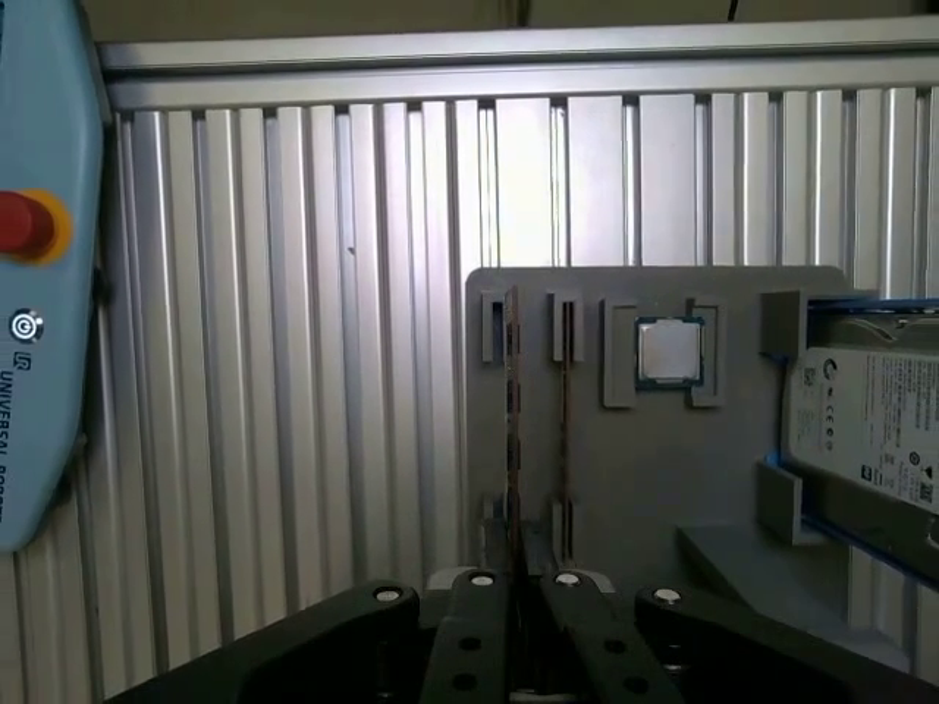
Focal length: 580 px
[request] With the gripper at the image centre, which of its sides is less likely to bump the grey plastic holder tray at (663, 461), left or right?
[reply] left
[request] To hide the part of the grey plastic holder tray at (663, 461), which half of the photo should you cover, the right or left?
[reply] right
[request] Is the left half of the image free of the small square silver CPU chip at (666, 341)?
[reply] yes
